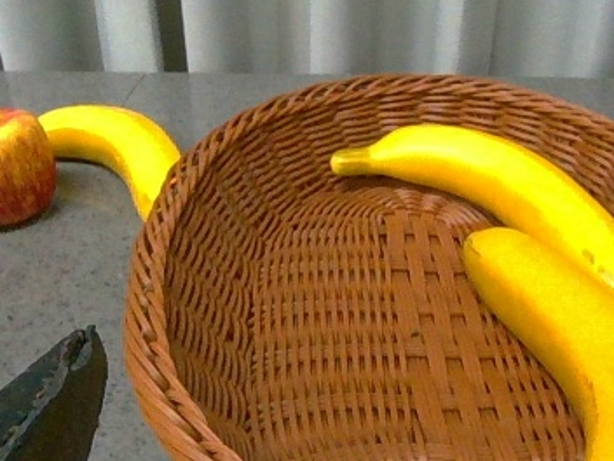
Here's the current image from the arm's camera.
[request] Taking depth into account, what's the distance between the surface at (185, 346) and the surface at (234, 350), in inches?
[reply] Roughly 1.4in.
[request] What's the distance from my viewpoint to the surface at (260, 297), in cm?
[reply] The camera is 34.0cm from the surface at (260, 297).
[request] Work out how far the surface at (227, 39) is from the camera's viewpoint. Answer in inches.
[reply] The depth is 25.0in.
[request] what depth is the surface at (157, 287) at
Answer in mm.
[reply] I'd estimate 265mm.
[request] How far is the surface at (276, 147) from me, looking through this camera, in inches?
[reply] That's 15.8in.
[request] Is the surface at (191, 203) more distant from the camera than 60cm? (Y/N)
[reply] N
